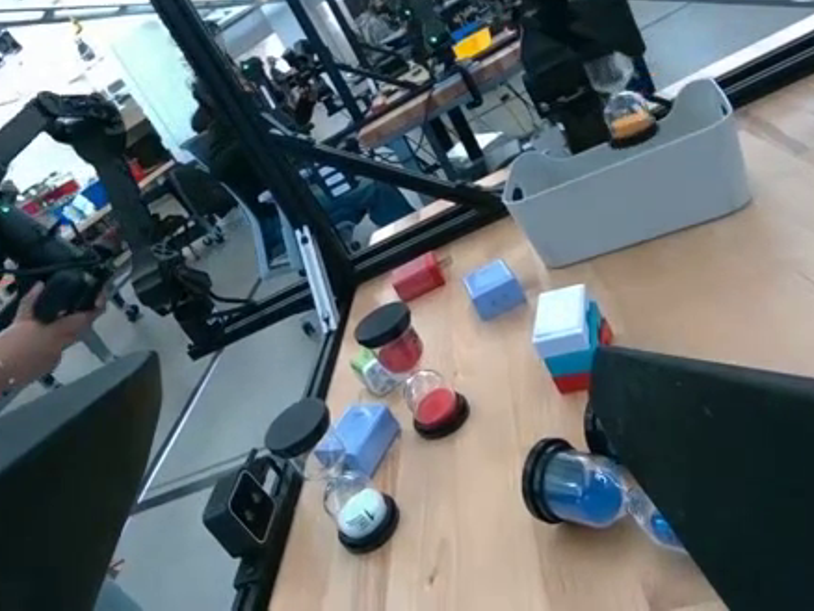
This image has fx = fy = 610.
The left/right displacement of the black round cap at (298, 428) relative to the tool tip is 1 inch to the left.
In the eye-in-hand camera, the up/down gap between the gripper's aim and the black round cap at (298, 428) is 7 inches down.
